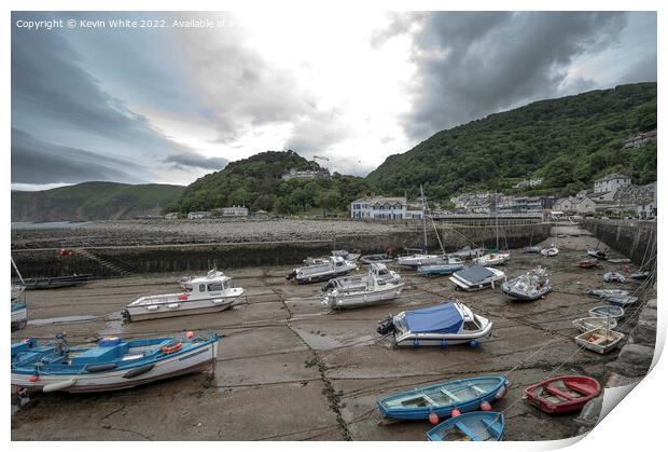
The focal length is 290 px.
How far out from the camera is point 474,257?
2330 cm

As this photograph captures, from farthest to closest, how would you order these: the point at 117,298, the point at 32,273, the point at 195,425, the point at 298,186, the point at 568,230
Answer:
1. the point at 298,186
2. the point at 568,230
3. the point at 32,273
4. the point at 117,298
5. the point at 195,425

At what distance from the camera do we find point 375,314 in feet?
36.4

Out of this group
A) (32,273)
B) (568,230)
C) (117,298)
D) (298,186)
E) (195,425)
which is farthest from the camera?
(298,186)

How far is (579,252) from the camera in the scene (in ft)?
81.5

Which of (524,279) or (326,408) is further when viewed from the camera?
(524,279)

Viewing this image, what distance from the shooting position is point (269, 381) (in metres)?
6.36

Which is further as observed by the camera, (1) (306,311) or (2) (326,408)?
(1) (306,311)

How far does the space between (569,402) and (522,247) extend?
2899 centimetres

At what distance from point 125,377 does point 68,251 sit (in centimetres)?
1758

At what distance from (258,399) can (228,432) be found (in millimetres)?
849

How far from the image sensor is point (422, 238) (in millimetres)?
25047

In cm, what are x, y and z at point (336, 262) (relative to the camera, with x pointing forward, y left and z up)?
(1723, -16, -217)

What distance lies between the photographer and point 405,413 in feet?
15.9

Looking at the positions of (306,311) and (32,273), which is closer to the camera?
(306,311)

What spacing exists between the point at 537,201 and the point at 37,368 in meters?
66.5

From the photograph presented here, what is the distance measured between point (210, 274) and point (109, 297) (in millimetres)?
5867

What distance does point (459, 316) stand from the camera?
7891mm

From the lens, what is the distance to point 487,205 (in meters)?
59.8

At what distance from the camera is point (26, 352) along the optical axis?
6254mm

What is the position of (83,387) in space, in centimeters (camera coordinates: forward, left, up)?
(571, 491, -317)

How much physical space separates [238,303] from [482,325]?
9.30 m

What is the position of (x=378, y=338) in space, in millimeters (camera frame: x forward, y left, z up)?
(8688, -1332, -3339)
